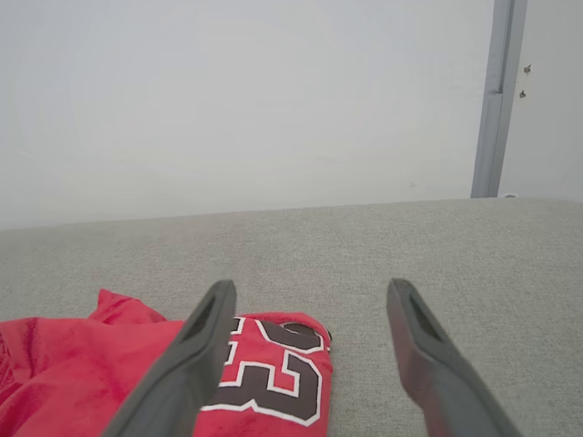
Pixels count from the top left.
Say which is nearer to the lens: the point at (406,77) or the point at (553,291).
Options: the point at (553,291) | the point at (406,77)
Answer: the point at (553,291)
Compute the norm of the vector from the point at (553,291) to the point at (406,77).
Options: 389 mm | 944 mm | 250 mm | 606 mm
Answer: 389 mm
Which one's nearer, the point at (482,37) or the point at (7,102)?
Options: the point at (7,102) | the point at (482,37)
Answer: the point at (482,37)
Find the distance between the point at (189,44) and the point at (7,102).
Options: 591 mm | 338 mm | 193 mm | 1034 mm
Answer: 338 mm
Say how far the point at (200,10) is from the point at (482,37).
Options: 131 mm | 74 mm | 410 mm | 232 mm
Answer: 410 mm
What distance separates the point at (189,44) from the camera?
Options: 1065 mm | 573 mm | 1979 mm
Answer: 573 mm
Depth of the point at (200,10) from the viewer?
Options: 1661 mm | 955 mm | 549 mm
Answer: 549 mm
